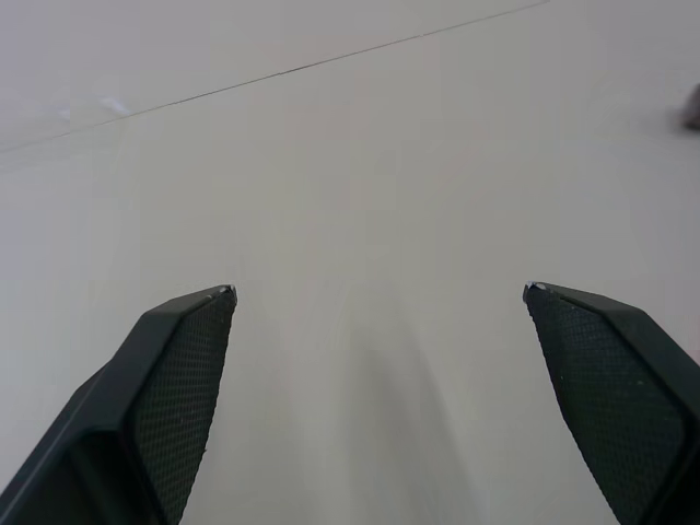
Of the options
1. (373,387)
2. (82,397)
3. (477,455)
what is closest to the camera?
(82,397)

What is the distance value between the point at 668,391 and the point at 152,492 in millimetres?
74

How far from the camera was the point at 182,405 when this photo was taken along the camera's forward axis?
0.231ft

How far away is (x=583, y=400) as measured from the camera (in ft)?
0.25

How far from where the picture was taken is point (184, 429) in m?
0.07

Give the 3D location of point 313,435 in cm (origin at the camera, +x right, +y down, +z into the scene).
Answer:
(-1.1, 6.1, 15.2)

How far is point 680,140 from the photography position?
201mm

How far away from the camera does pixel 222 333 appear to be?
0.09 metres

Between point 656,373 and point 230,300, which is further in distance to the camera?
point 230,300

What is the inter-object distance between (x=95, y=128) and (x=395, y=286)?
0.24 meters

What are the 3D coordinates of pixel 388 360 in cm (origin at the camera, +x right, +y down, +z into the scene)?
(1.7, 3.7, 16.5)

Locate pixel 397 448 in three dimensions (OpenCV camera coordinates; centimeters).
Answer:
(1.8, 6.4, 14.7)

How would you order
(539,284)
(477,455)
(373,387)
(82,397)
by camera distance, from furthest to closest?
1. (373,387)
2. (477,455)
3. (539,284)
4. (82,397)

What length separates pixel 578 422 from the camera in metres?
0.08

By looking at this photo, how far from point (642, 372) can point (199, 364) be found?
2.85 inches

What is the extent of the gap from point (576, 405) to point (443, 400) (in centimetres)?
7.7

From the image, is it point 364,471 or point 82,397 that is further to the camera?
point 364,471

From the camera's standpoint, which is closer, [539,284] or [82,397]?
[82,397]

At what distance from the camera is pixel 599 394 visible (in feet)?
0.24

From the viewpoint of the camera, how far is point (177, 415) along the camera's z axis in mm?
69

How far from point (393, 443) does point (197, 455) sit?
0.09 metres

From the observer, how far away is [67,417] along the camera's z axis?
0.06m

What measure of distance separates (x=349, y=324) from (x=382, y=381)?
0.03m
